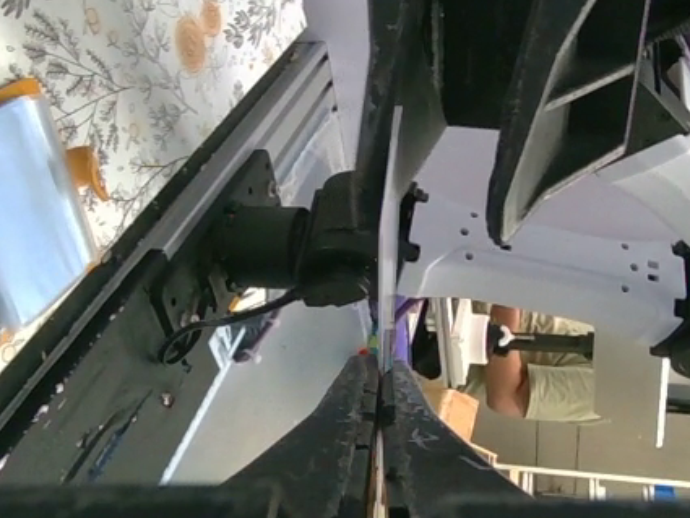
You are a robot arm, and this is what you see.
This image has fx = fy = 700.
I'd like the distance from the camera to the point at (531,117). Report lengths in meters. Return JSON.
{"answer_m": 0.154}
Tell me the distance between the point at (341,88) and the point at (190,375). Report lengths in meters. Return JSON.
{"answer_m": 0.416}
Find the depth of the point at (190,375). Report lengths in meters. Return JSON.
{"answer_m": 0.500}
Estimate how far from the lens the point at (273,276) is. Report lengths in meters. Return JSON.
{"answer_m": 0.515}
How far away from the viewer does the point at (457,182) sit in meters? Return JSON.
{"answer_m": 0.787}
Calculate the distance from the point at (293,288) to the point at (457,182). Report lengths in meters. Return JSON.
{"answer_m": 0.336}
